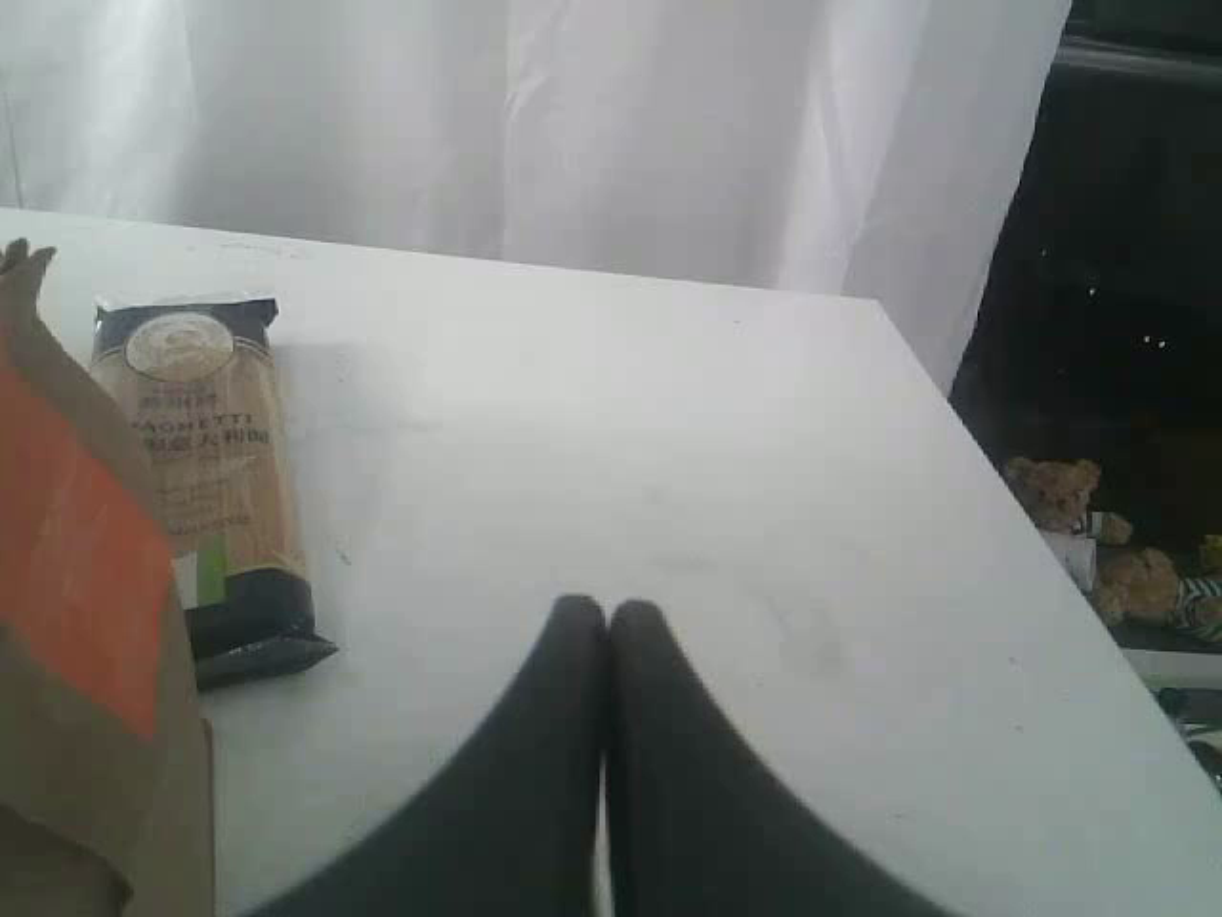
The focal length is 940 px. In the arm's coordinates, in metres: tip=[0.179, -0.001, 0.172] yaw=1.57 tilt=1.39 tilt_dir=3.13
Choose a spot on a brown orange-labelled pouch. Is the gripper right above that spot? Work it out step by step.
Brown orange-labelled pouch: pixel (188, 371)
Spot straight below the gripper: below the picture
Offset right in the picture ≈ -0.195 m
Offset up in the picture ≈ 0.330 m
Picture right, in the arm's axes = (cos(yaw), sin(yaw)) = (cos(1.57), sin(1.57)) = (0.001, 1.000)
Picture up, in the arm's axes = (-sin(yaw), cos(yaw)) = (-1.000, 0.001)
Move = offset right × picture right + offset up × picture up = -0.195 × (0.001, 1.000) + 0.330 × (-1.000, 0.001) = (-0.330, -0.195) m
New position = tip + move = (0.179, -0.001) + (-0.330, -0.195) = (-0.151, -0.196) m
Length of the move = √((-0.330)² + (-0.195)²) = 0.383 m
Lined up (within 0.02 m)? 0.383 ≥ 0.02, so no
